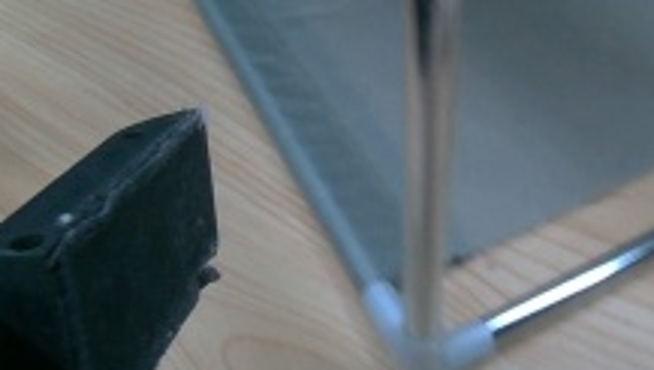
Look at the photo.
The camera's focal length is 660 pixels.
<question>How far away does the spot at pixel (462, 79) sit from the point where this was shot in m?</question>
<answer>0.290</answer>
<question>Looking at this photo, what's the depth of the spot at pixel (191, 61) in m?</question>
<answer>0.311</answer>
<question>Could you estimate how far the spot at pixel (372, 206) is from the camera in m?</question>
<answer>0.244</answer>
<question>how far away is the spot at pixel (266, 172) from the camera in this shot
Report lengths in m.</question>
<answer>0.259</answer>
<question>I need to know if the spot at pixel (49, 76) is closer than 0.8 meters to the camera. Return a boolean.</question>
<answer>true</answer>
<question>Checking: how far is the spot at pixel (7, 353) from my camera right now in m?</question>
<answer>0.069</answer>
